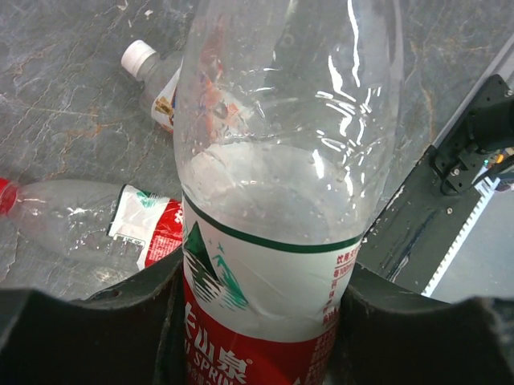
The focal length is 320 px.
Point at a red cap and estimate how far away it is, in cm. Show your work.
Pixel: (8, 194)
Opposite edges: (8, 180), (8, 211)
Apparent size = 211 - 180 = 31 px
True size ≈ 2.5 cm
Distance = focal length · true size / apparent size = 320 · 2.5 / 31 = 25.8 cm
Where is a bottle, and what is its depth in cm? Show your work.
Pixel: (122, 228)
Opposite edges: (78, 259), (97, 183)
Apparent size = √((97 - 78)² + (259 - 183)²) = 78 px
True size ≈ 6.4 cm
Distance = focal length · true size / apparent size = 320 · 6.4 / 78 = 26.3 cm
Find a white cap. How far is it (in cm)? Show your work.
Pixel: (138, 51)
Opposite edges: (126, 69), (146, 43)
Apparent size = √((146 - 126)² + (69 - 43)²) = 33 px
True size ≈ 3.0 cm
Distance = focal length · true size / apparent size = 320 · 3.0 / 33 = 29.1 cm
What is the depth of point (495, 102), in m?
0.461
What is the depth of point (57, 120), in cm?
29.2
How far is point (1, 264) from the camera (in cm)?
27.1
